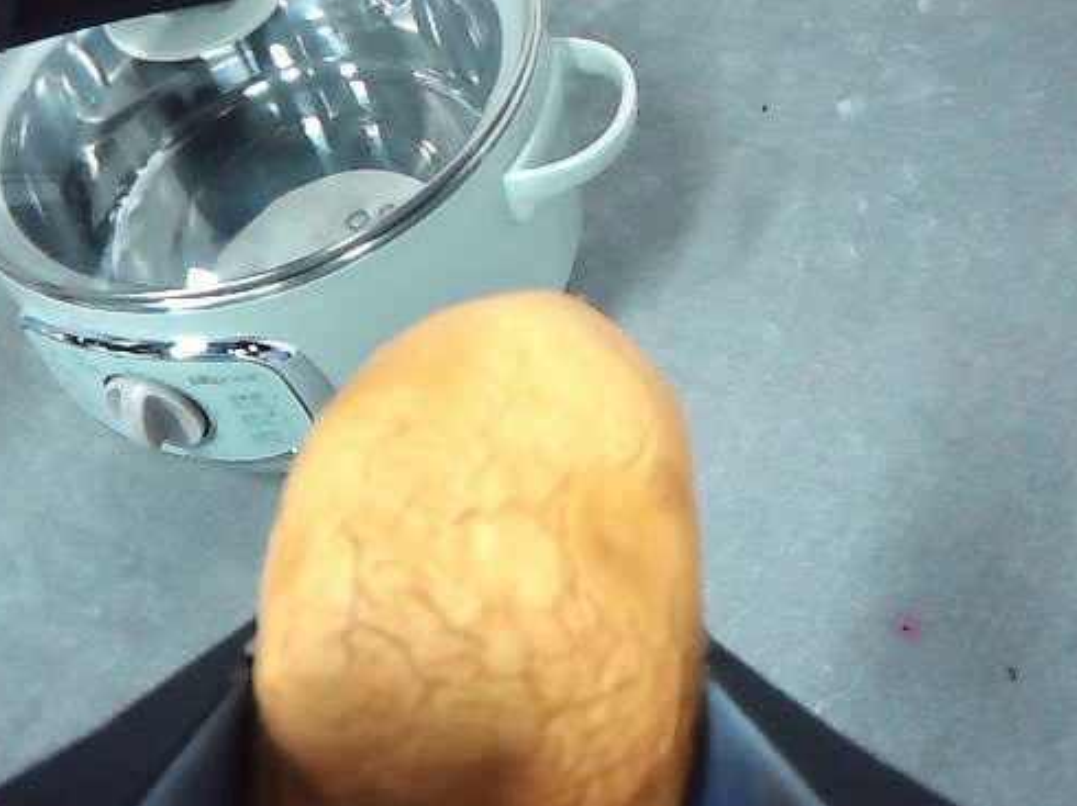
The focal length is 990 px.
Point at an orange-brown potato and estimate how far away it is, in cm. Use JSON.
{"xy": [480, 662], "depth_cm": 9.0}
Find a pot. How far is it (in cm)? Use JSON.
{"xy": [212, 203], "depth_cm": 48.4}
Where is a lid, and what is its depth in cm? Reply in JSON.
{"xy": [115, 178], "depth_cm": 44.9}
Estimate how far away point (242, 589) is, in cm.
42.5
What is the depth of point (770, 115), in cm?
49.8
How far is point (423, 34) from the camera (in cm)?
45.0
